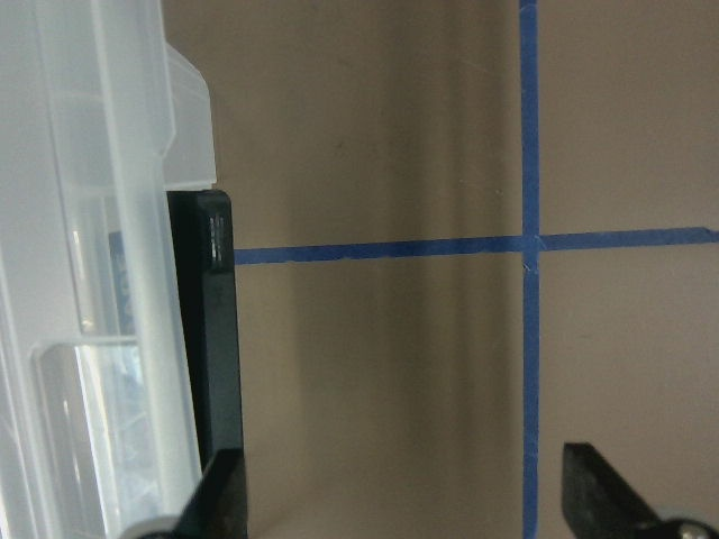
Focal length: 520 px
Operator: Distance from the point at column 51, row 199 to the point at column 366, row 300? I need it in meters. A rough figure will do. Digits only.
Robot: 0.20
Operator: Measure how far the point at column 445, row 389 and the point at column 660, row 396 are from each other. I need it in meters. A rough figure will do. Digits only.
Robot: 0.14
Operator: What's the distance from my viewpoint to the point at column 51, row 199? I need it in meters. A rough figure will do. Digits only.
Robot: 0.16
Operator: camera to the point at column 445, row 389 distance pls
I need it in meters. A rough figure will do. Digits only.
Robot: 0.34
